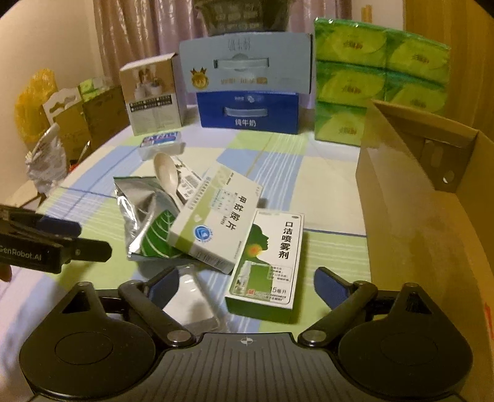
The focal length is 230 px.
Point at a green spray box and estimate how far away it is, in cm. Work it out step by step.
Position in the image: (269, 263)
Endpoints: (238, 259), (298, 269)
Size in pixels = √((298 − 238)² + (269 − 259)²) = 61 px
Actual size ≈ 5.4 cm
Depth = focal length × actual size ÷ size in pixels = 230 × 5.4 ÷ 61 = 20.4 cm
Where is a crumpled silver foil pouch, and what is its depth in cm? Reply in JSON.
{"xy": [138, 210], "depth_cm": 26.2}
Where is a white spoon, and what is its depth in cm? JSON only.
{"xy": [165, 173], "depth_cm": 30.1}
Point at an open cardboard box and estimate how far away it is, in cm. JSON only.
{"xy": [417, 201], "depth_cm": 12.3}
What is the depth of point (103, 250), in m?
0.171
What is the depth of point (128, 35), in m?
1.181
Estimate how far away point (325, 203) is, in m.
0.302
